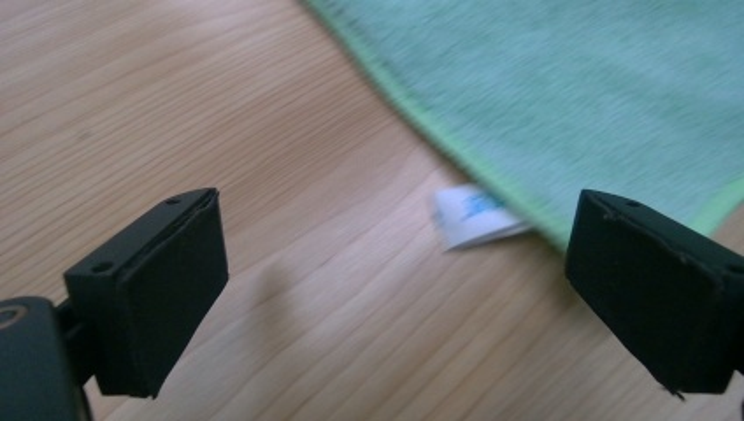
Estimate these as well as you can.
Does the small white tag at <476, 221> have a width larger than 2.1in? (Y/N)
N

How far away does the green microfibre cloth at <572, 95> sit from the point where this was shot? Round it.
14cm

